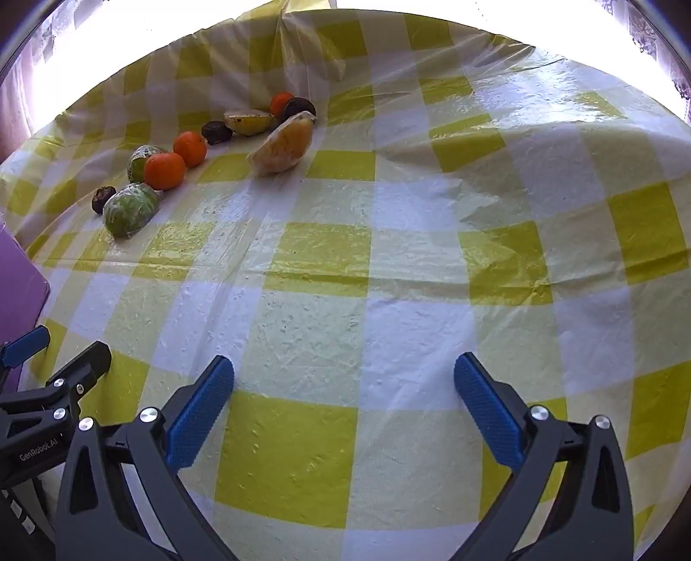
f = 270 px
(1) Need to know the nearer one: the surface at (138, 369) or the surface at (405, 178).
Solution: surface at (138, 369)
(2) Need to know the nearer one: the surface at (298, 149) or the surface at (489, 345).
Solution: surface at (489, 345)
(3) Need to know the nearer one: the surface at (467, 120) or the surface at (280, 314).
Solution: surface at (280, 314)
